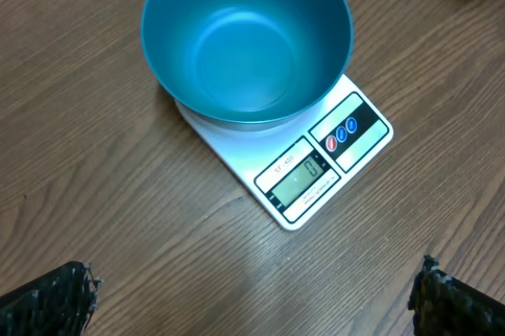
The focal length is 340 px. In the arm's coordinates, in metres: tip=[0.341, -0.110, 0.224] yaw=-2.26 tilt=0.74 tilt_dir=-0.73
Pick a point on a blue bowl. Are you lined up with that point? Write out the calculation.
Blue bowl: pixel (246, 32)
Where the gripper would land if it went straight down: (245, 266)
Gap right in the picture ~ -0.003 m
Gap up in the picture ~ 0.220 m
Picture right, in the arm's axes = (cos(yaw), sin(yaw)) = (cos(-2.26), sin(-2.26)) = (-0.636, -0.772)
Picture up, in the arm's axes = (-sin(yaw), cos(yaw)) = (0.772, -0.636)
Move = gap right * picture right + gap up * picture up = -0.003 * (-0.636, -0.772) + 0.220 * (0.772, -0.636) = (0.172, -0.138) m
New position = tip + move = (0.341, -0.110) + (0.172, -0.138) = (0.513, -0.248) m
Length of the move = sqrt(0.172**2 + (-0.138)**2) = 0.221 m
Lined up (within 0.02 m)? 0.221 >= 0.02, so no
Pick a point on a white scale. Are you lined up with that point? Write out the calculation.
White scale: pixel (294, 161)
Where the gripper would land if it went straight down: (245, 266)
Gap right in the picture ~ 0.046 m
Gap up in the picture ~ 0.097 m
Picture right, in the arm's axes = (cos(yaw), sin(yaw)) = (cos(-2.26), sin(-2.26)) = (-0.636, -0.772)
Picture up, in the arm's axes = (-sin(yaw), cos(yaw)) = (0.772, -0.636)
Move = gap right * picture right + gap up * picture up = 0.046 * (-0.636, -0.772) + 0.097 * (0.772, -0.636) = (0.046, -0.097) m
New position = tip + move = (0.341, -0.110) + (0.046, -0.097) = (0.387, -0.207) m
Length of the move = sqrt(0.046**2 + (-0.097)**2) = 0.107 m
Lined up (within 0.02 m)? 0.107 >= 0.02, so no
